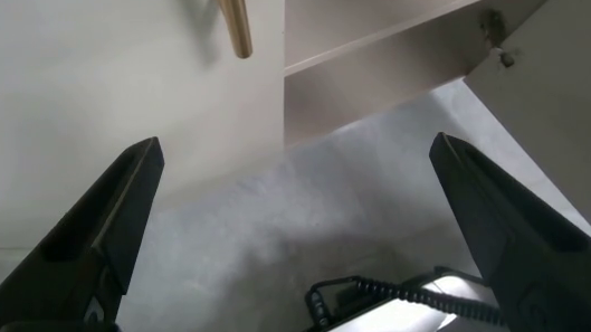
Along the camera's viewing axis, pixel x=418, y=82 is 0.618 m out.
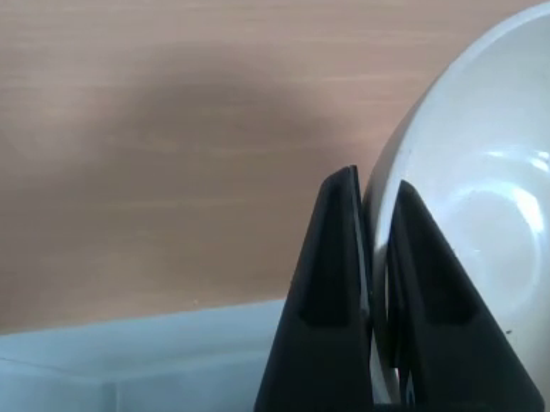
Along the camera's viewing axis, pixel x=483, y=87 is 0.126 m out.
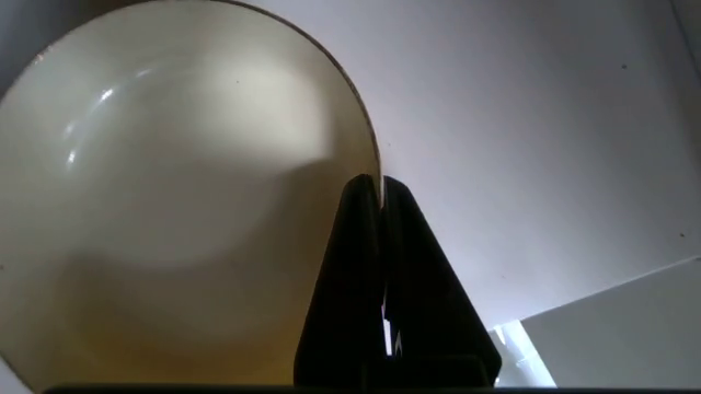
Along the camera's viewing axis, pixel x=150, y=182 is 0.155 m out.
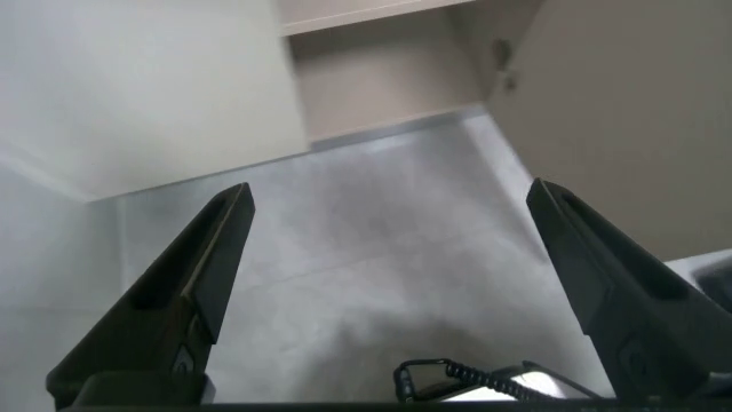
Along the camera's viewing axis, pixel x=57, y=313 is 0.567 m out.
